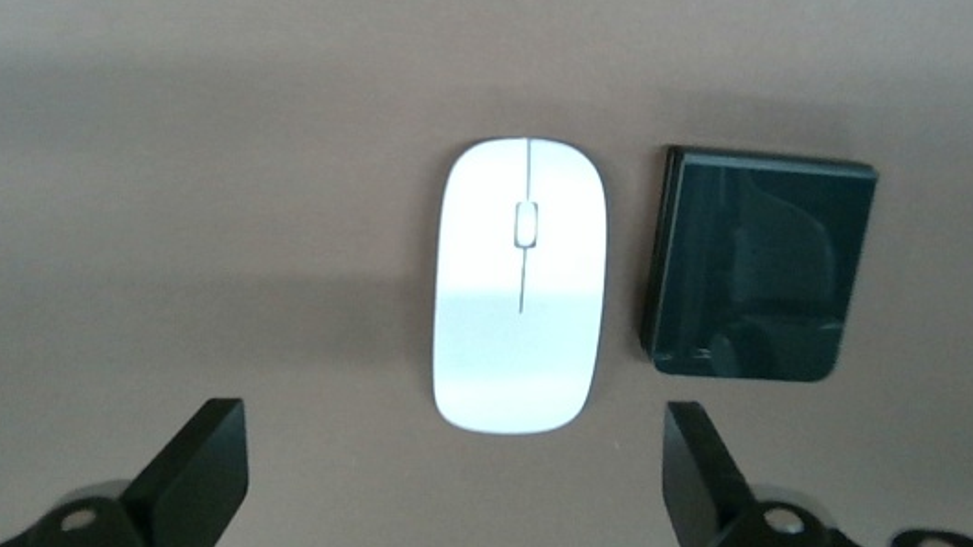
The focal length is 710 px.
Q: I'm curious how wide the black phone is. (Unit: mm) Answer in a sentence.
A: To grasp the black phone, the gripper must open about 75 mm.
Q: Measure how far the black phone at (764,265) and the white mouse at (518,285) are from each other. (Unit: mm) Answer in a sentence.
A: The real-world distance between the black phone and the white mouse is approximately 89 mm.
